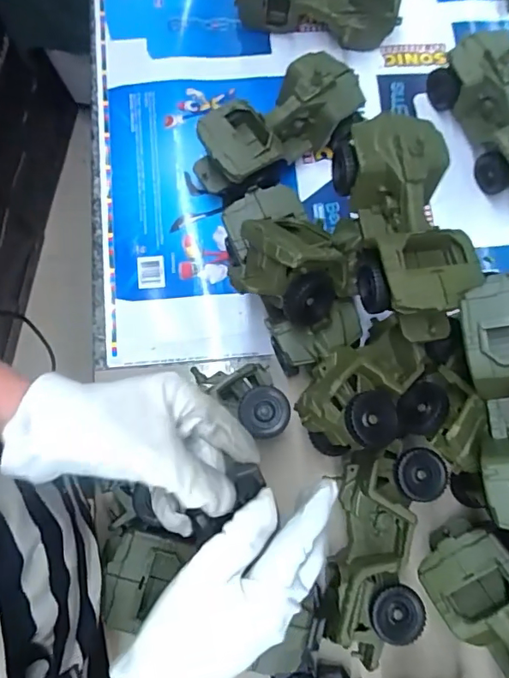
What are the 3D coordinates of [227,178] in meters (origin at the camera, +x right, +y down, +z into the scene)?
(-0.028, -0.165, 0.517)

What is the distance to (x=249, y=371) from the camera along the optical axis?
447mm

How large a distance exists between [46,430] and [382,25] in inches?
21.56

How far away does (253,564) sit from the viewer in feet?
0.976

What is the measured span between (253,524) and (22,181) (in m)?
1.058

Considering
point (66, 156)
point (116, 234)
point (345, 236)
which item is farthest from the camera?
point (66, 156)

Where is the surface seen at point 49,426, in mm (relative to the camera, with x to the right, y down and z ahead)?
(-116, 49, 284)

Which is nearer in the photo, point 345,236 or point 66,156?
point 345,236

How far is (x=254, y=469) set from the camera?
0.337 meters

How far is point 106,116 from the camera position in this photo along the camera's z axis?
57.1 cm

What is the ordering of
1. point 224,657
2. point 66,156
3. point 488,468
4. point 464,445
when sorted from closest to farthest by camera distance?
point 224,657, point 488,468, point 464,445, point 66,156

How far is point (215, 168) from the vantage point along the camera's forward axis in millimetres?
518

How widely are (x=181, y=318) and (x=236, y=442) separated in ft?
0.734

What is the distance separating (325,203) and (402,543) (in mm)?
351

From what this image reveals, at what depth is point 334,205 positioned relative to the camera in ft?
1.823

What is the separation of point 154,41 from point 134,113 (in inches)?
3.86

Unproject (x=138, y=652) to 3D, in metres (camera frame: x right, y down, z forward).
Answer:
(-0.063, 0.171, 0.275)

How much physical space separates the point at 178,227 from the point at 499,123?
14.07 inches

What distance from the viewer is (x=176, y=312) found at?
529 mm

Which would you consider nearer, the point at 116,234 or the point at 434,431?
the point at 434,431

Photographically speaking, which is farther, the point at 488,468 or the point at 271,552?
the point at 488,468

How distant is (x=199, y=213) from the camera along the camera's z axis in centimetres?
54.7

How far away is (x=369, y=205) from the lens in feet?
1.440
